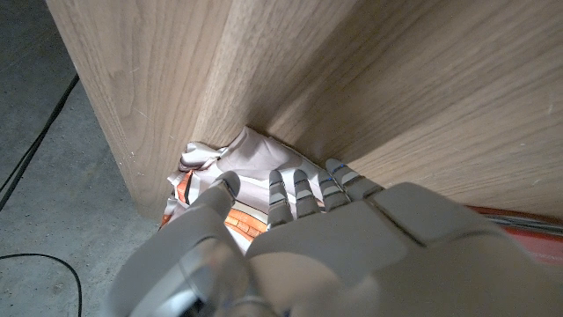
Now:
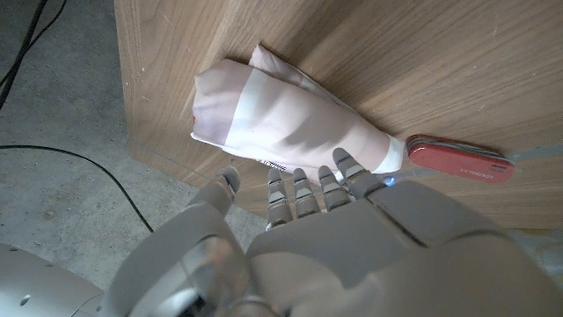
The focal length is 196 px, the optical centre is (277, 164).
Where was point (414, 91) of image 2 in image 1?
[440, 167]
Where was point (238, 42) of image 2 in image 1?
[221, 130]
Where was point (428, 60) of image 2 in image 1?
[455, 139]
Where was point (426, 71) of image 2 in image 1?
[453, 149]
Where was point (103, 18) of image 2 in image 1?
hidden
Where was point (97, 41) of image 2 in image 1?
hidden
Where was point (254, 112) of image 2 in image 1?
moved
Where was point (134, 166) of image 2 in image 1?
[142, 224]
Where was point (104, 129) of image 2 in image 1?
[113, 189]
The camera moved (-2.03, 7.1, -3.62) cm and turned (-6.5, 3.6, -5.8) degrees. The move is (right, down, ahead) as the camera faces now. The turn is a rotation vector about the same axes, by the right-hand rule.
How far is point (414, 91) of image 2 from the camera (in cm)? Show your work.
In image 1: (440, 167)
Lens distortion: small, but non-square pixels can throw off triangulation
Estimated depth ≈ 21.8 cm
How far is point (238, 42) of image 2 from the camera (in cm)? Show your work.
In image 1: (221, 130)
Lens distortion: small, but non-square pixels can throw off triangulation
Estimated depth ≈ 23.2 cm
